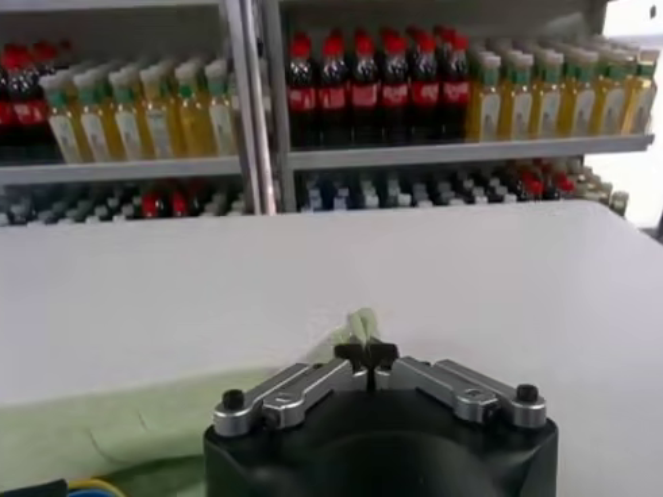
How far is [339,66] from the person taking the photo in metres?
1.005

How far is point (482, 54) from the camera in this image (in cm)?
101.7

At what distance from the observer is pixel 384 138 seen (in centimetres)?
107.0

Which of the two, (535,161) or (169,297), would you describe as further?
(535,161)

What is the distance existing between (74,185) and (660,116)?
76.99 inches

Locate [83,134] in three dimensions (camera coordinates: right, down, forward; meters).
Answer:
(-0.573, -0.263, 1.063)

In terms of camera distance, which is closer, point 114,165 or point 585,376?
point 585,376

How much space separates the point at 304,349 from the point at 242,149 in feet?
2.290

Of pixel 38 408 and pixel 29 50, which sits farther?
pixel 29 50

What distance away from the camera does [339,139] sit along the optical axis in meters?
1.068

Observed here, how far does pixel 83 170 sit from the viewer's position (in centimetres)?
106.4

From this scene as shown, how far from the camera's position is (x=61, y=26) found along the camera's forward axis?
49.18 inches

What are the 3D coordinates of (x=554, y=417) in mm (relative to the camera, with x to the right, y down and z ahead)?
(138, 105, 267)

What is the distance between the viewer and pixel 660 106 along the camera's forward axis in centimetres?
151.5

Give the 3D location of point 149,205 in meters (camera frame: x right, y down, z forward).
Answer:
(-0.455, -0.106, 1.145)

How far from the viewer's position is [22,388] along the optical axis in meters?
0.320

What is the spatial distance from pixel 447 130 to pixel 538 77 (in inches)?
9.38

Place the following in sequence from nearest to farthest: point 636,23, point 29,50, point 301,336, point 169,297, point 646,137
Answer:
point 301,336, point 169,297, point 646,137, point 29,50, point 636,23

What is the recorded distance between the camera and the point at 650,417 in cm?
26.1

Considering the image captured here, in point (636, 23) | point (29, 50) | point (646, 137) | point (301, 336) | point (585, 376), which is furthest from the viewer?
point (636, 23)

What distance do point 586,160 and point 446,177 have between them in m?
0.710

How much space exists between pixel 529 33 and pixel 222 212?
1.015m

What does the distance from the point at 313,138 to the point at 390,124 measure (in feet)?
0.605
